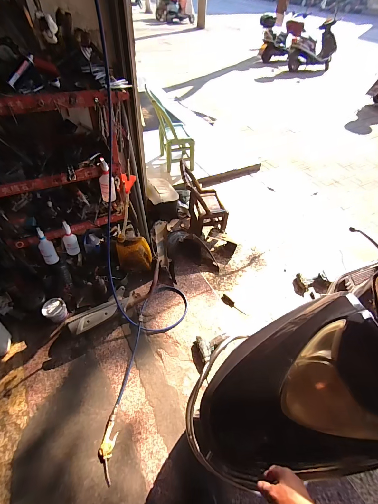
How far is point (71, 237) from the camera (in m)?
1.364
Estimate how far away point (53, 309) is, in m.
1.367
